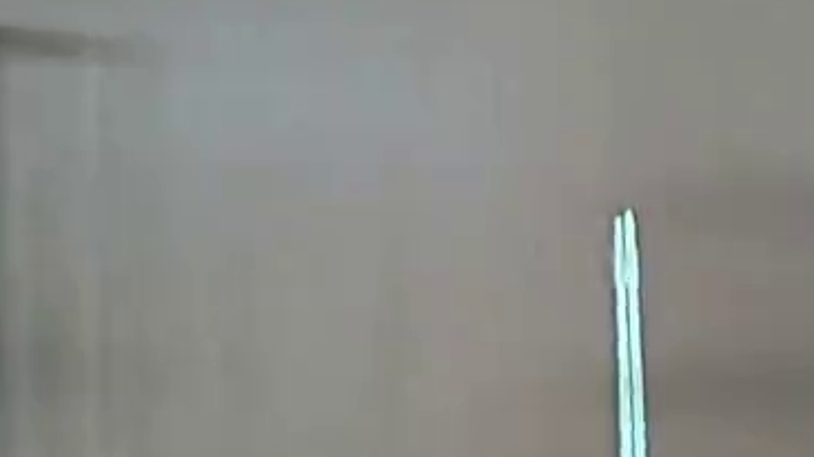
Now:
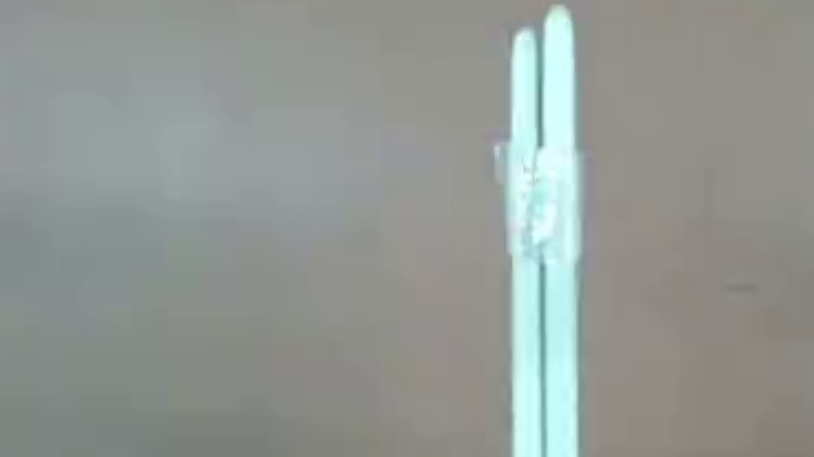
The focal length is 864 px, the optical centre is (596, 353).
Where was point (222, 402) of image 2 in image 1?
[746, 305]
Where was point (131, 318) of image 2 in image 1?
[687, 250]
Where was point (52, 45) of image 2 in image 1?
[646, 64]
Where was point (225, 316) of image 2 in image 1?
[752, 246]
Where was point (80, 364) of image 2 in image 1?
[649, 283]
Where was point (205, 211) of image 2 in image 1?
[743, 176]
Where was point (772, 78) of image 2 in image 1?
out of view
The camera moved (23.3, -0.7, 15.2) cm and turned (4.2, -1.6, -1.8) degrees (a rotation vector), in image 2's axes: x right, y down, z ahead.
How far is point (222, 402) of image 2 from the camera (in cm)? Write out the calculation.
Match in image 1: (746, 305)
Lens distortion: small
Corrected for the turn = (746, 305) rotated by (-4.2, 1.6, 1.8) degrees = (771, 373)
Parallax in x = 771 - 222 = 549 px
Pixels from centre = 771 - 596 = 175 px
Depth = (focal length * move right - pixels from centre * move ahead) / parallax = (864 * 23.3 - 175 * 15.2) / 549 = (20131.2 - 2660) / 549 = 17471.2 / 549 = 31.8 cm
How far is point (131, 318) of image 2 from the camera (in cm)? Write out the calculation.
Match in image 1: (687, 250)
Lens distortion: small
Corrected for the turn = (687, 250) rotated by (-4.2, 1.6, 1.8) degrees = (713, 317)
Parallax in x = 713 - 131 = 582 px
Pixels from centre = 713 - 596 = 117 px
Depth = (focal length * move right - pixels from centre * move ahead) / parallax = (864 * 23.3 - 117 * 15.2) / 582 = (20131.2 - 1778.4) / 582 = 18352.8 / 582 = 31.5 cm
